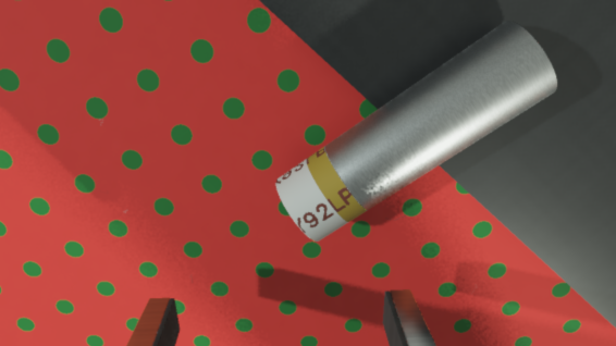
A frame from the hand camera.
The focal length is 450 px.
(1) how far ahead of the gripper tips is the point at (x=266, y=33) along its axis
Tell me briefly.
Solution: About 2.7 cm along the axis.
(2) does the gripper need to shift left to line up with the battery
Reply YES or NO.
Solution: NO.
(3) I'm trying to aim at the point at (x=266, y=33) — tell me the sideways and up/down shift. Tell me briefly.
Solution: It needs 0.4 cm left and 7.1 cm up.
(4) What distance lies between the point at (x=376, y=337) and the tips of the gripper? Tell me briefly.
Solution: I estimate 5.3 cm.
